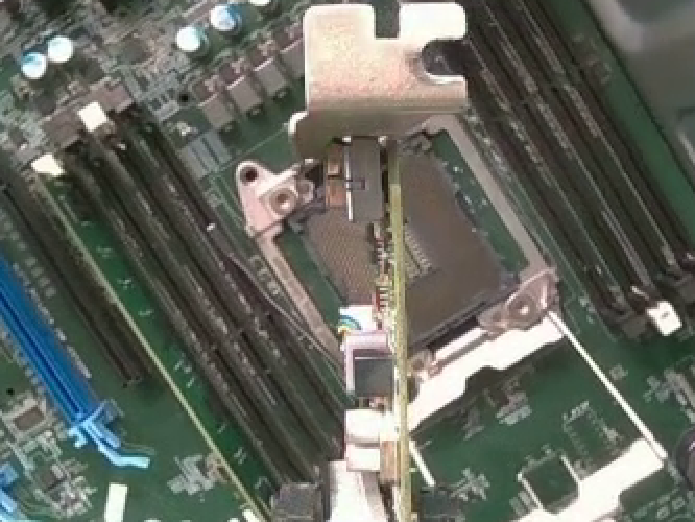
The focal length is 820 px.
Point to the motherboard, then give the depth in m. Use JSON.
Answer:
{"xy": [28, 234], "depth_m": 0.260}

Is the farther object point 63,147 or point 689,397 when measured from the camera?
point 689,397

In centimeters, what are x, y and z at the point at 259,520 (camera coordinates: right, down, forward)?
(-3.0, 8.8, 27.6)

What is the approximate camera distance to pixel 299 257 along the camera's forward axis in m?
0.268

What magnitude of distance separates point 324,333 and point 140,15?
0.118 m

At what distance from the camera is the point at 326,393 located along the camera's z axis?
26.8cm

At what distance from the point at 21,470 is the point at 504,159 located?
0.191 meters

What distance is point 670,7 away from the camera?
23.0cm

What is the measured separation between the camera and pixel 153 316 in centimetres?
24.7

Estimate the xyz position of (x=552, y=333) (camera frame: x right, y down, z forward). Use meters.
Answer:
(0.064, 0.022, 0.258)

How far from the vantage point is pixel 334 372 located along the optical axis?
269 mm

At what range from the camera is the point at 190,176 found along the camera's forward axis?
0.264 m

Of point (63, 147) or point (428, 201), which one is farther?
point (428, 201)

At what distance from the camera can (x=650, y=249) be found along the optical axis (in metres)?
0.267

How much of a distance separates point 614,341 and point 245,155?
0.136 meters

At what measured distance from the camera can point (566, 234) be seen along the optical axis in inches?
10.53

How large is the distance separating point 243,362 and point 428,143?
0.093 meters

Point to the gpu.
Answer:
[374, 78]
